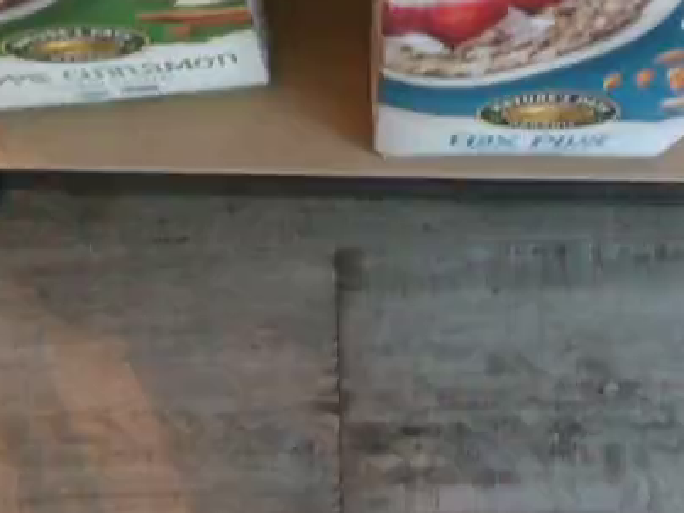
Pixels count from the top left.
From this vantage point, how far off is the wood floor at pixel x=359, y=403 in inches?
~20 inches
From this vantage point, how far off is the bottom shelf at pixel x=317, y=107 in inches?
~18 inches
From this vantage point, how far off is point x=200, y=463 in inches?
~20 inches
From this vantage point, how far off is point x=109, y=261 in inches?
~21 inches
